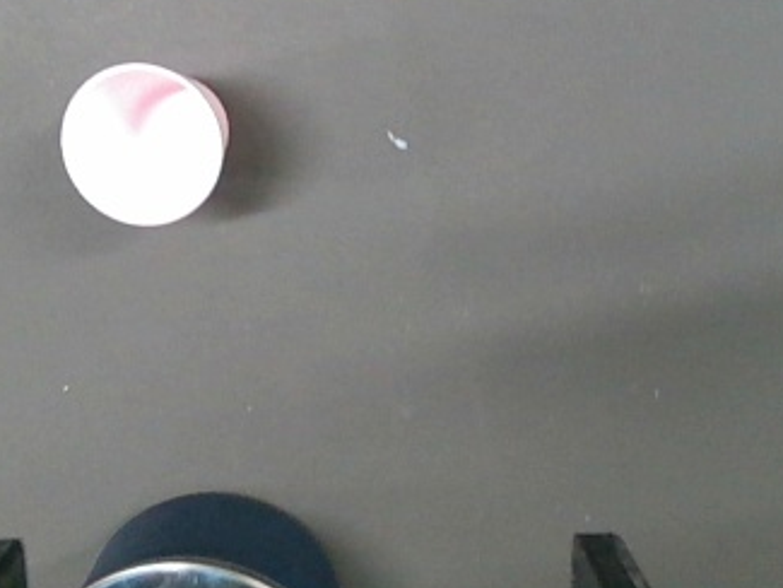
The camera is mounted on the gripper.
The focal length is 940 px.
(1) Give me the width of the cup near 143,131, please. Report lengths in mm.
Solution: 80 mm
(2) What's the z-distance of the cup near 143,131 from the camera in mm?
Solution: 462 mm
